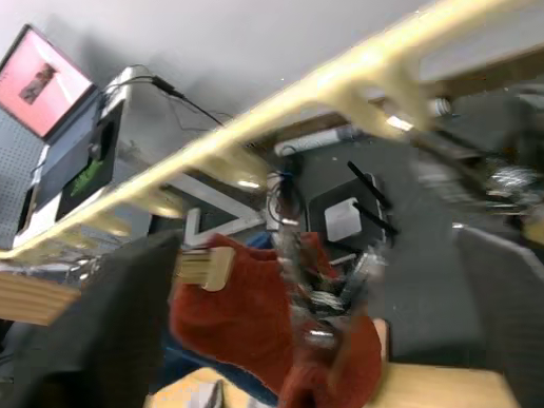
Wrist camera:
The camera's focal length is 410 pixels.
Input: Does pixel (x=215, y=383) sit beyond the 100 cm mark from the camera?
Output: nope
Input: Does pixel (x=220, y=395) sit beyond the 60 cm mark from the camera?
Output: nope
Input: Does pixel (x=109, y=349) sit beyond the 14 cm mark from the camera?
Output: nope
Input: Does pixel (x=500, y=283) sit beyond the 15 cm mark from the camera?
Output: nope
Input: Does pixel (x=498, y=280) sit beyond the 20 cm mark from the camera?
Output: nope
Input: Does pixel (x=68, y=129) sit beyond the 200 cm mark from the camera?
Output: nope
